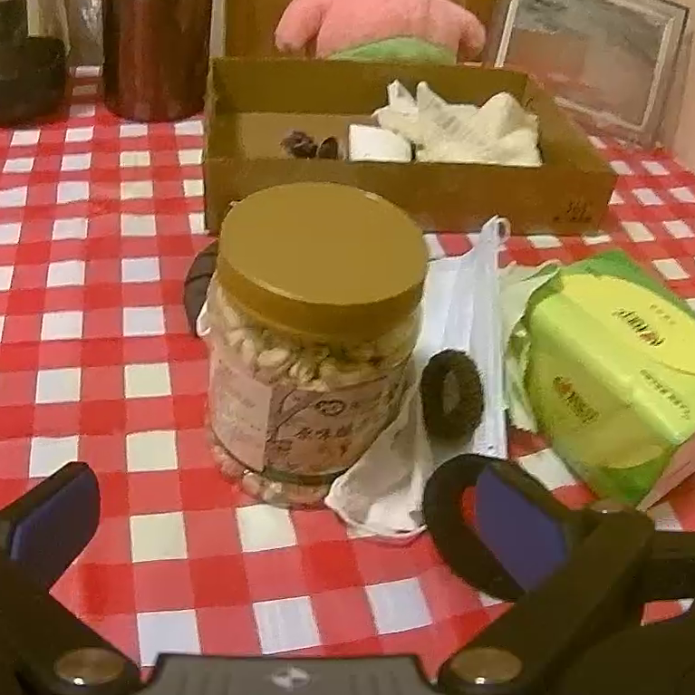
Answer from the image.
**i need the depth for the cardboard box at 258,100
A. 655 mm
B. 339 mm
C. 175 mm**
A

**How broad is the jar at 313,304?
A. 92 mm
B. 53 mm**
A

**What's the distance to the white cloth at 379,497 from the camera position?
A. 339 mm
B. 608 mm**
A

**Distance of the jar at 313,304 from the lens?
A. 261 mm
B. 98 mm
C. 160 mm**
A

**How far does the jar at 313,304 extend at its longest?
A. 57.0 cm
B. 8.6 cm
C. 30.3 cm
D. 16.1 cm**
D

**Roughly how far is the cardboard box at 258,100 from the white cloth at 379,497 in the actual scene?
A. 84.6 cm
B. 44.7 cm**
B

